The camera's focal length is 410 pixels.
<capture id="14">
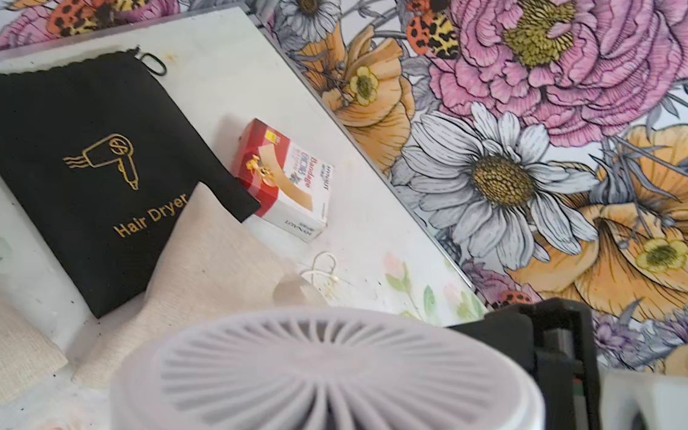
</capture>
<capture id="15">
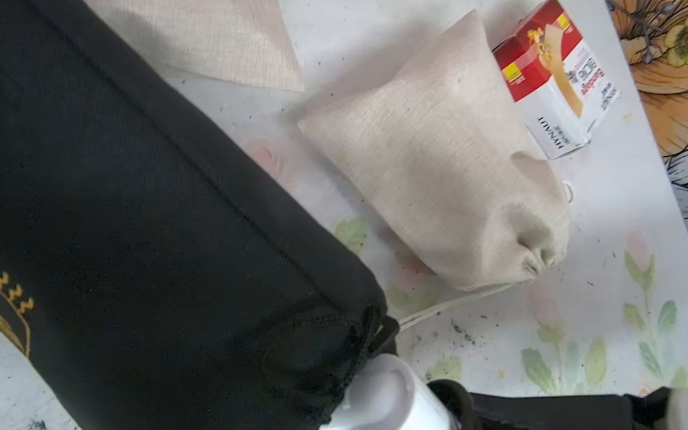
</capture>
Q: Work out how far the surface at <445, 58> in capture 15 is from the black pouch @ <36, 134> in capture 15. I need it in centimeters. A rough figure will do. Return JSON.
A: {"result_cm": 29}
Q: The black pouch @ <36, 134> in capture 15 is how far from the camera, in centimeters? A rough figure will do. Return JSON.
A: {"result_cm": 13}
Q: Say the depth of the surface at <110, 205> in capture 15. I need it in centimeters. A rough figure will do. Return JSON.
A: {"result_cm": 13}
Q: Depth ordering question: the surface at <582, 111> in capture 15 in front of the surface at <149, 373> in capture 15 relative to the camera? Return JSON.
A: {"result": false}
